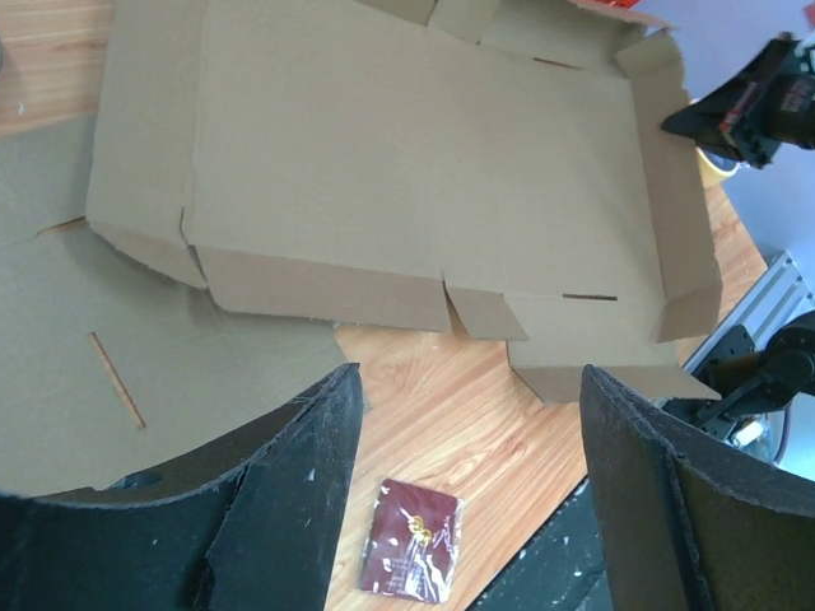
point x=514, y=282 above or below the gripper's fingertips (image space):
Above
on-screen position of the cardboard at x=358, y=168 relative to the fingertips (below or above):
Above
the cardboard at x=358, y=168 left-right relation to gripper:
Left
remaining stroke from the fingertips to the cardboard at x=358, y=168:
27.5cm
